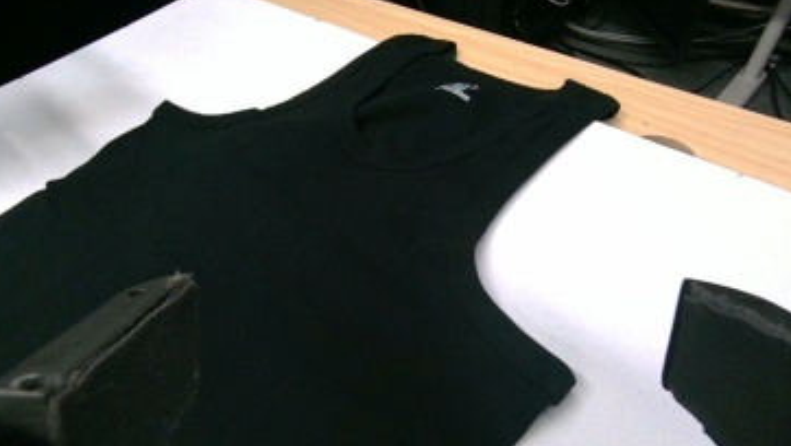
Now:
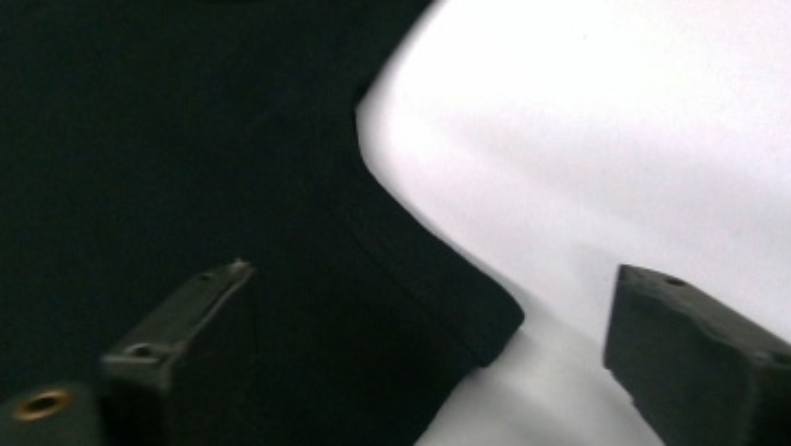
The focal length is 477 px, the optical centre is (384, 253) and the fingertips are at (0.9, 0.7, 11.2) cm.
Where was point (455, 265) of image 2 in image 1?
[539, 353]
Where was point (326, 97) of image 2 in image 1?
[455, 243]
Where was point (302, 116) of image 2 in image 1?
[440, 253]
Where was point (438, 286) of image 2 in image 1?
[529, 361]
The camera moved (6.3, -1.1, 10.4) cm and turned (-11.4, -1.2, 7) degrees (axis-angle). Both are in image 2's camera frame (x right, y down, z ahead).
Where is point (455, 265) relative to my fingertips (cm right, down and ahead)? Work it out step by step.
Match in image 1: (539, 353)
Lens distortion: small
With the camera's turn undone = (539, 353) rotated by (11.4, 1.2, -7) degrees = (552, 237)
Shift in x = 552 − 455 = 97 px
Pixels from centre = 552 − 384 = 168 px
Depth = (focal length × move right − pixels from centre × move ahead) / shift = (477 × 6.3 − 168 × 10.4) / 97 = (3005.1 − 1747.2) / 97 = 1257.9 / 97 = 13.0 cm
Right of the camera = (x − centre x) × depth / focal length = (455 − 384) × 13.0 / 477 = 1.9 cm
Down from the camera = (y − centre y) × depth / focal length = (265 − 253) × 13.0 / 477 = 0.3 cm
From the fingertips = (right, down, depth) − fingertips = (1.9, 0.3, 13.0) − (0.9, 0.7, 11.2) = (1.0, -0.4, 1.8) cm
Between the fingers? no
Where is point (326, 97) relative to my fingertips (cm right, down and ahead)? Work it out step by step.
Match in image 1: (455, 243)
Lens distortion: small
With the camera's turn undone = (455, 243) rotated by (11.4, 1.2, -7) degrees = (460, 137)
Shift in x = 460 − 326 = 134 px
Pixels from centre = 460 − 384 = 76 px
Depth = (focal length × move right − pixels from centre × move ahead) / shift = (477 × 6.3 − 76 × 10.4) / 134 = (3005.1 − 790.4) / 134 = 2214.7 / 134 = 16.5 cm
Right of the camera = (x − centre x) × depth / focal length = (326 − 384) × 16.5 / 477 = -2.0 cm
Down from the camera = (y − centre y) × depth / focal length = (97 − 253) × 16.5 / 477 = -5.4 cm
From the fingertips = (right, down, depth) − fingertips = (-2.0, -5.4, 16.5) − (0.9, 0.7, 11.2) = (-2.9, -6.1, 5.3) cm
Between the fingers? no
